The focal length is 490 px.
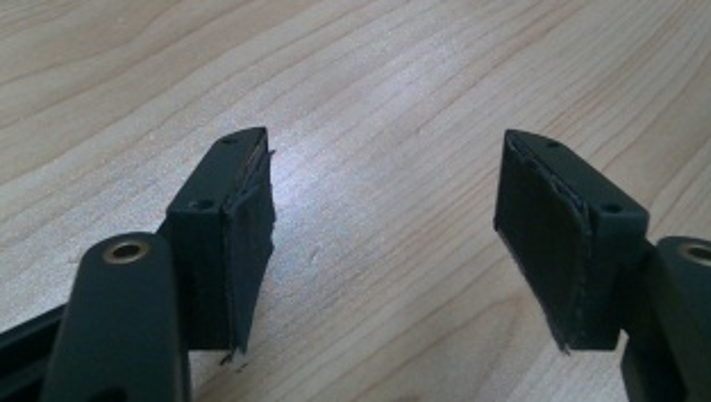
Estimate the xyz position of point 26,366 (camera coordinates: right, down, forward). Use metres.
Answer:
(-0.045, 0.023, 0.068)

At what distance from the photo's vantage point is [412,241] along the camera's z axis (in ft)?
0.439

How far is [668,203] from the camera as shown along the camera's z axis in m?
0.161

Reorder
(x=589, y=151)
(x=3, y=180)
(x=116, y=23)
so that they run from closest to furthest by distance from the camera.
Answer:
(x=3, y=180), (x=116, y=23), (x=589, y=151)

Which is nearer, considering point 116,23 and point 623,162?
point 116,23

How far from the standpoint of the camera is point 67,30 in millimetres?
132

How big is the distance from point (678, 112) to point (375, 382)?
14.9cm

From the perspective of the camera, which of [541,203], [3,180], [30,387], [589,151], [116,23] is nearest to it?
[30,387]

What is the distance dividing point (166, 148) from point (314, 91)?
0.148ft

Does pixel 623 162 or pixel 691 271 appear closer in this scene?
pixel 691 271

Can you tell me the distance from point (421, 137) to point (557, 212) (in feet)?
0.224

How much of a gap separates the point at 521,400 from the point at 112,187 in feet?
0.375

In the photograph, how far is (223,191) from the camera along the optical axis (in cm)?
7.9

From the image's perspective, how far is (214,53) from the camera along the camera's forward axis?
14.1 centimetres

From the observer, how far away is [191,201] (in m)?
0.077

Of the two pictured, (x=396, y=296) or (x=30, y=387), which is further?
(x=396, y=296)

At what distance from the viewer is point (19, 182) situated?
0.378 ft

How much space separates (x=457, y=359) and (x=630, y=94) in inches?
4.71

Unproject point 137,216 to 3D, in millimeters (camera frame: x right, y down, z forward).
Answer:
(-53, 4, 119)

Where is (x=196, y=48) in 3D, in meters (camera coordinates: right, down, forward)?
(-0.046, -0.044, 0.140)

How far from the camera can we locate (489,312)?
132 mm

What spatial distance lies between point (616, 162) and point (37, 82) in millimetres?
174

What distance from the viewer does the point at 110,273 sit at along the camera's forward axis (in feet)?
0.224
